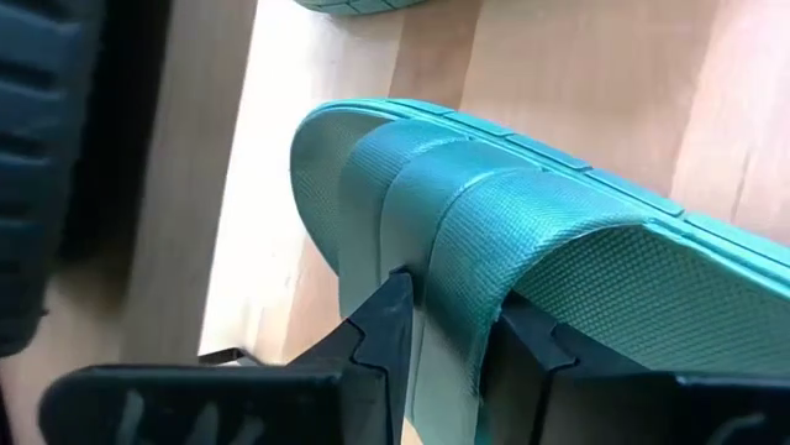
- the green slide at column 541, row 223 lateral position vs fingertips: 19 millimeters right.
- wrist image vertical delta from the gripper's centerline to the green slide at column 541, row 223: 29 millimeters up.
